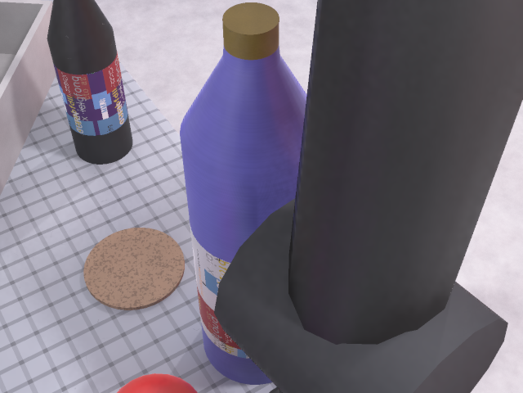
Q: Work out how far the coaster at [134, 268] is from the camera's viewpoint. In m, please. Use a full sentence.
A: The coaster at [134, 268] has a depth from the camera of 0.657m.
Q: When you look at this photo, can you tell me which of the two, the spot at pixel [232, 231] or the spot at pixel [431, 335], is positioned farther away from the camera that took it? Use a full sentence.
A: Of the spot at pixel [232, 231] and the spot at pixel [431, 335], the camera is farther from the spot at pixel [232, 231].
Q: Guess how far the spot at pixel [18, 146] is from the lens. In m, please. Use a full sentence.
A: Relative to the camera, the spot at pixel [18, 146] sits at a depth of 0.759m.
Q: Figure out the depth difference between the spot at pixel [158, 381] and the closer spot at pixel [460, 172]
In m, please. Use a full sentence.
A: From the camera, the spot at pixel [158, 381] is more distant than the spot at pixel [460, 172] by 0.255m.
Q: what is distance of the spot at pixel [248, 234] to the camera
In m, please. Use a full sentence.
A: In camera coordinates, the spot at pixel [248, 234] has a depth of 0.447m.
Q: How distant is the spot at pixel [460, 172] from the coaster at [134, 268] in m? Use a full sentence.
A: The distance of the coaster at [134, 268] from the spot at pixel [460, 172] is about 0.445m.
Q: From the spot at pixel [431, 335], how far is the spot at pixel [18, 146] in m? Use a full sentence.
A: The vector from the spot at pixel [431, 335] to the spot at pixel [18, 146] has a length of 0.556m.
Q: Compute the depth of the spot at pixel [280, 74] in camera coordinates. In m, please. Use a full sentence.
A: Seen from the camera, the spot at pixel [280, 74] lies at a depth of 0.401m.
